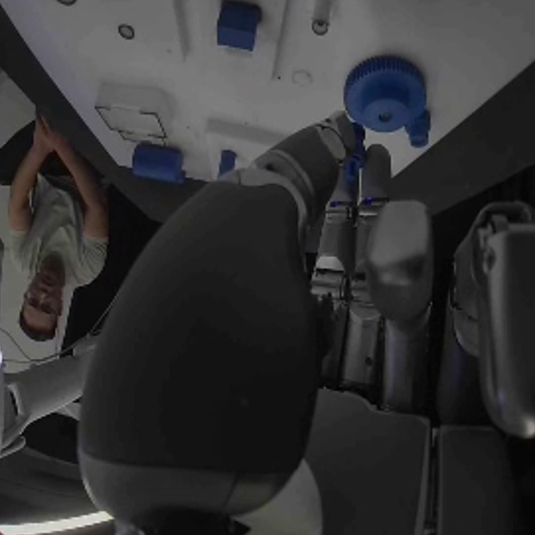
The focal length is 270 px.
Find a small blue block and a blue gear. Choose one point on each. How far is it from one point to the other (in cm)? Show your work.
Small blue block: pixel (235, 20), depth: about 12.5 cm
Blue gear: pixel (383, 95), depth: about 15.8 cm
Offset in the image plane: about 9.2 cm
Depth offset = 15.8 - 12.5 = 3.3 cm
Total distance = sqrt(offset in the image plane^2 + depth offset^2) = sqrt(9.2^2 + 3.3^2) = 9.8 cm
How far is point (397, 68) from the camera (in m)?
0.148
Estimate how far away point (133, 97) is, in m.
0.203
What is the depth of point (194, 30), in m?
0.152
